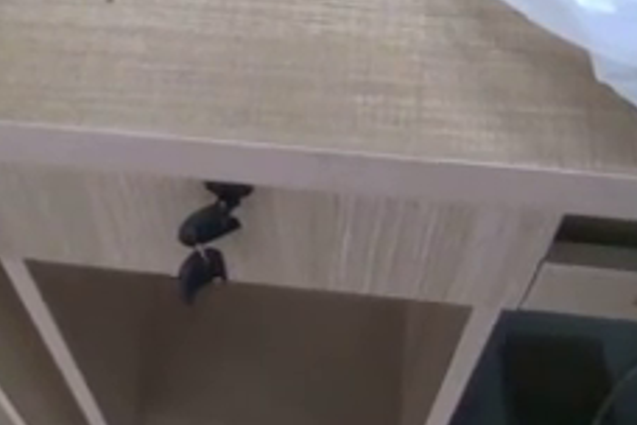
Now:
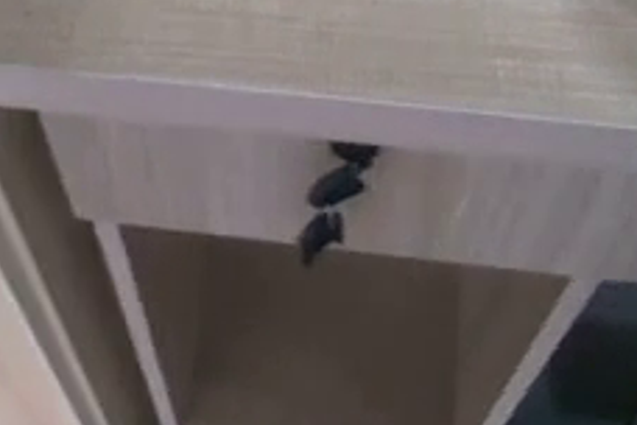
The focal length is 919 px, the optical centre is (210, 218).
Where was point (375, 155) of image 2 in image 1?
[248, 193]
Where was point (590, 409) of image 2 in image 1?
[543, 424]
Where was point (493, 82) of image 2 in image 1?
[352, 120]
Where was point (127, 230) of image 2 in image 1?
[33, 265]
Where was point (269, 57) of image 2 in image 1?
[129, 98]
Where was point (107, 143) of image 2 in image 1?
out of view
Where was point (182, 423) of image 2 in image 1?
out of view
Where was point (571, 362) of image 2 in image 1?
[524, 376]
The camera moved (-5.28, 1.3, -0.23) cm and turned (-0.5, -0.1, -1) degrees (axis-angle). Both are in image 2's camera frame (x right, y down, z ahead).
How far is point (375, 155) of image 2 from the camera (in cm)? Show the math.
Same point in image 1: (248, 193)
Lens distortion: small
Corrected for the turn = (248, 193) rotated by (0.5, 0.1, 1) degrees = (250, 186)
Shift in x = 250 - 375 = -125 px
Pixels from centre = 250 - 210 = 40 px
Depth = (focal length · move right - pixels from centre · move ahead) / shift = (919 · (-5.28) - 40 · (-0.23)) / (-125) = (-4852.32 - (-9.2)) / (-125) = -4843.12 / (-125) = 38.7 cm
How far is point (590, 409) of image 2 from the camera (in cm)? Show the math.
Same point in image 1: (543, 424)
Lens distortion: small
Corrected for the turn = (543, 424) rotated by (0.5, 0.1, 1) degrees = (541, 422)
Shift in x = 541 - 590 = -49 px
Pixels from centre = 541 - 210 = 331 px
Depth = (focal length · move right - pixels from centre · move ahead) / shift = (919 · (-5.28) - 331 · (-0.23)) / (-49) = (-4852.32 - (-76.13)) / (-49) = -4776.19 / (-49) = 97.5 cm
